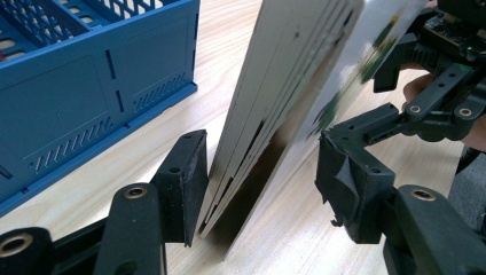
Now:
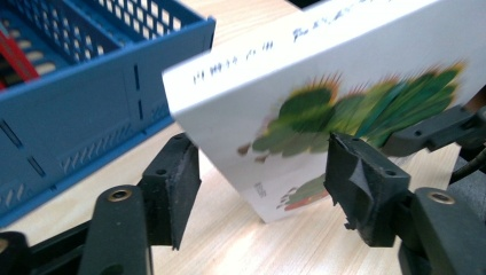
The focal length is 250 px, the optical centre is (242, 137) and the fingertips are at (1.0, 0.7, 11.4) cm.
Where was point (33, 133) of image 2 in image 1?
out of view
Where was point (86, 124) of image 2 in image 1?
[55, 118]
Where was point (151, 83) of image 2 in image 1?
[129, 71]
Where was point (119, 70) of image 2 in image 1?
[88, 56]
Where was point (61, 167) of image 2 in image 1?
[31, 168]
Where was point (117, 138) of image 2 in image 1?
[95, 132]
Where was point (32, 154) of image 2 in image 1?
out of view
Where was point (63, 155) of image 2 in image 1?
[32, 154]
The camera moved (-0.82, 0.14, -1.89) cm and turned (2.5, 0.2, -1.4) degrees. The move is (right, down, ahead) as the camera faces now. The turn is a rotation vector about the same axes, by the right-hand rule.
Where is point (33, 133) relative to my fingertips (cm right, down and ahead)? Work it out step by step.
Same point in image 1: out of view, so can't triangulate
Depth ≈ 14.8 cm
Right of the camera = (x - centre x) × depth / focal length = (33 - 242) × 14.8 / 250 = -12.4 cm
Down from the camera = (y - centre y) × depth / focal length = (133 - 137) × 14.8 / 250 = -0.2 cm
Offset = (right, down, depth) - fingertips = (-12.4, -0.2, 14.8) - (1.0, 0.7, 11.4) = (-13.4, -0.9, 3.4) cm
Would the fingertips close on that exact spot? no
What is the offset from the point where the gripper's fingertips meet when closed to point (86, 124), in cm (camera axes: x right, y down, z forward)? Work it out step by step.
Same point in image 1: (55, 118)
Lens distortion: small
Corrected for the turn = (55, 118) rotated by (-2.5, -0.2, 1.4) degrees = (55, 124)
Shift in x = 55 - 86 = -31 px
Pixels from centre = 55 - 242 = -187 px
Depth = (focal length × move right - pixels from centre × move ahead) / shift = (250 × (-0.82) - (-187) × (-1.89)) / (-31) = (-205 - 353.43) / (-31) = -558.43 / (-31) = 18.0 cm
Right of the camera = (x - centre x) × depth / focal length = (86 - 242) × 18.0 / 250 = -11.2 cm
Down from the camera = (y - centre y) × depth / focal length = (124 - 137) × 18.0 / 250 = -0.9 cm
Offset = (right, down, depth) - fingertips = (-11.2, -0.9, 18.0) - (1.0, 0.7, 11.4) = (-12.2, -1.6, 6.6) cm
Would the fingertips close on that exact spot? no
